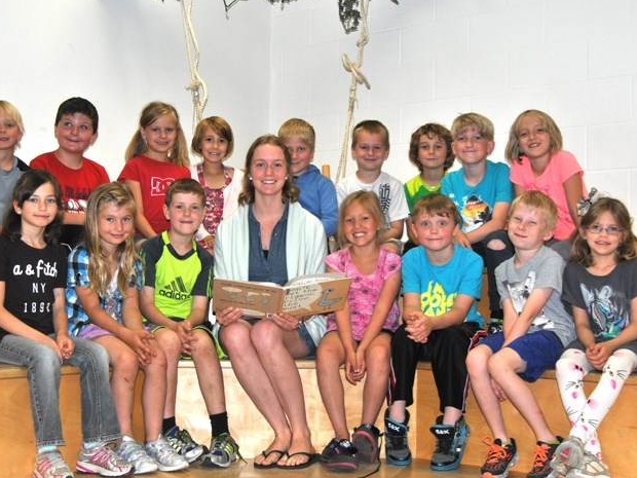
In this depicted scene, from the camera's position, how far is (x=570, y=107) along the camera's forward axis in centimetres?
394

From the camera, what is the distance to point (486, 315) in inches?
122

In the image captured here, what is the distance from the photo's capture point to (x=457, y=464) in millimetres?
2460

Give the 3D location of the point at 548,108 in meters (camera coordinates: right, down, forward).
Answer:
(1.11, -0.63, 4.01)

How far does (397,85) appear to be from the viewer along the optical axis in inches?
178

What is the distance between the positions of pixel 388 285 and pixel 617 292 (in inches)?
27.8

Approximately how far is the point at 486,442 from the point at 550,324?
42 centimetres

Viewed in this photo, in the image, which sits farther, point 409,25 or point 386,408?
point 409,25

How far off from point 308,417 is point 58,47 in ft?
7.77

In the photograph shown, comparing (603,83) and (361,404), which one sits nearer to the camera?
(361,404)

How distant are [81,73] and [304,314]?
2.23m

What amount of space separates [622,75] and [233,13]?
2.30 m

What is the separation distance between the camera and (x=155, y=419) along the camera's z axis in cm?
250

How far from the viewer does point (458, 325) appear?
262 cm

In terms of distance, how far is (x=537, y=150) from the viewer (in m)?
3.17

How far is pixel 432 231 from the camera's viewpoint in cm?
269

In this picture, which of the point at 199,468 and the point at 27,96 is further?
the point at 27,96

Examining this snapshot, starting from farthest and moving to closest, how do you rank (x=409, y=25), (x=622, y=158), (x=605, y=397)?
(x=409, y=25) → (x=622, y=158) → (x=605, y=397)

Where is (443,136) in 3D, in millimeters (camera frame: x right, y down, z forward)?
(512, -422, 3405)

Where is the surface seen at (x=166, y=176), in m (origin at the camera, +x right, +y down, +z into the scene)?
(-0.62, -0.26, 3.38)

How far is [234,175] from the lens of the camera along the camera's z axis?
3501 millimetres

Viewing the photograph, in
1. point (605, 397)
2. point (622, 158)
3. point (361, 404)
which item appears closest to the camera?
point (605, 397)

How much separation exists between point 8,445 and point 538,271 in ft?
5.36
